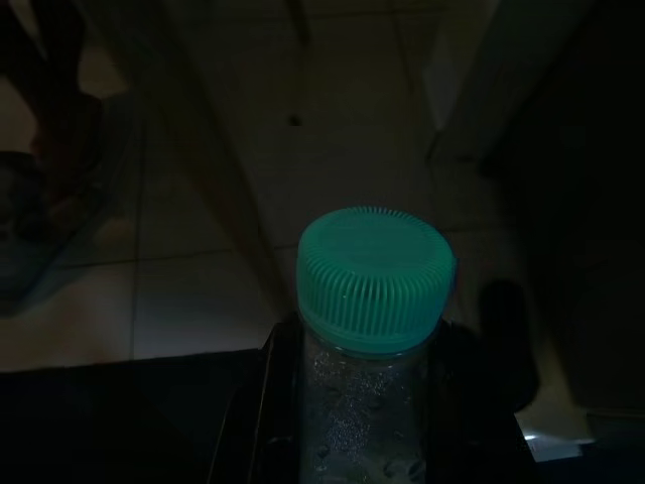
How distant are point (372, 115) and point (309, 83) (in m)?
0.15

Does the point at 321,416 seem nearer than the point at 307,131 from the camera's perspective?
Yes

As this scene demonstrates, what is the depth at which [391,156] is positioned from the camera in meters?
0.81

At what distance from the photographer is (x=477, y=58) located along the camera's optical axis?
591mm

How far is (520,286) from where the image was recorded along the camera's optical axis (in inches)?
27.94

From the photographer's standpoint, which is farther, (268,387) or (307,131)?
(307,131)

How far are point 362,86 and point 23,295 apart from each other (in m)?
0.74

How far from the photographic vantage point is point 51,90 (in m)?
0.74

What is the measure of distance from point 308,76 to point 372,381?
87.6 cm

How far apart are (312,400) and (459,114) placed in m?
0.70

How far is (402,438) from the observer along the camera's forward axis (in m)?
0.08

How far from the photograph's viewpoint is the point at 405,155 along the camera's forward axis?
81.6 cm

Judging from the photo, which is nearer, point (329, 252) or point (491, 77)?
point (329, 252)

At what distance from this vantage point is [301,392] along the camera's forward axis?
7.8 centimetres

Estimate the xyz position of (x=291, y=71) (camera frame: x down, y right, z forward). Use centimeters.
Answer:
(-35.3, -6.4, 87.0)

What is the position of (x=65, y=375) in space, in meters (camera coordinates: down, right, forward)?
(0.218, -0.403, 0.639)

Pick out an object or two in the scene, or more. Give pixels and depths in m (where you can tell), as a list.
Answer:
- tiled floor [201,292]
- bottle [373,303]: 0.065 m

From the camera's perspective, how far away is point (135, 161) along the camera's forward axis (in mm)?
800
